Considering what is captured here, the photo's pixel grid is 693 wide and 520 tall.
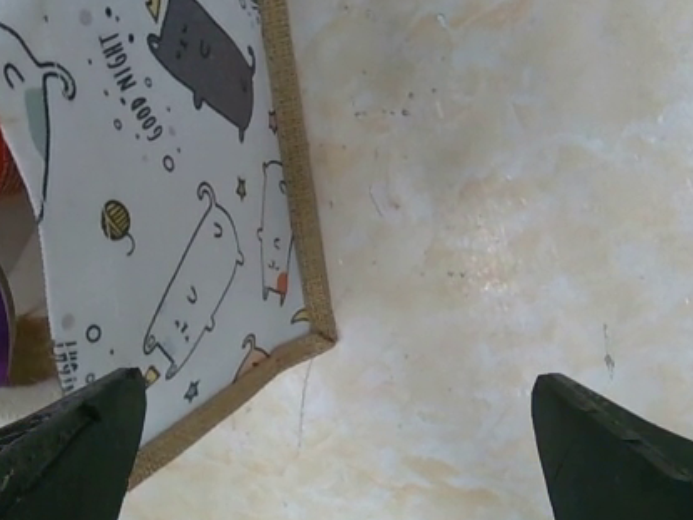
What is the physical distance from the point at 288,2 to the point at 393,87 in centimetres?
5.9

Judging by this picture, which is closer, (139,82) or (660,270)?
(139,82)

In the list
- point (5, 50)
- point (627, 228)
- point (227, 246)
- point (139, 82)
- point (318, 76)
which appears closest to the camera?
point (5, 50)

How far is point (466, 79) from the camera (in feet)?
0.90

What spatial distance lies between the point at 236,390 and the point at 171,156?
91mm

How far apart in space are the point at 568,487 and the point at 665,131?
7.09 inches

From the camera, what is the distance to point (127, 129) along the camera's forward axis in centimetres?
19.5

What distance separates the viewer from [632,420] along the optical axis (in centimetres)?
10.9

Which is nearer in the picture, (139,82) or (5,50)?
(5,50)

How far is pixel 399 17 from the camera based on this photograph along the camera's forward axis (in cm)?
27.4

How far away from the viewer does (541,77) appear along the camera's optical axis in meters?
0.26

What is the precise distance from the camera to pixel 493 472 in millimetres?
321

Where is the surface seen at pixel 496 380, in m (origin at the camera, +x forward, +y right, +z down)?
(0.307, 0.071, 0.057)

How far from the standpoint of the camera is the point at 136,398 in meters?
0.14

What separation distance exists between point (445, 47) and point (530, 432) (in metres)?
0.18

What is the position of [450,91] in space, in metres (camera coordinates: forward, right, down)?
(0.276, 0.043, -0.070)

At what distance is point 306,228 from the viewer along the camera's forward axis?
0.31 metres

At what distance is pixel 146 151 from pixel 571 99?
16.5 cm

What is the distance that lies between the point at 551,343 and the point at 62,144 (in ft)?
0.71

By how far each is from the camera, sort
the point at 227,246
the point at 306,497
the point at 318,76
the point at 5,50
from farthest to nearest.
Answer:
1. the point at 306,497
2. the point at 318,76
3. the point at 227,246
4. the point at 5,50

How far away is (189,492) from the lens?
0.39m

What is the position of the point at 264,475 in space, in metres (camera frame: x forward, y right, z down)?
(0.369, -0.047, 0.123)

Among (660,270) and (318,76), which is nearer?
(660,270)
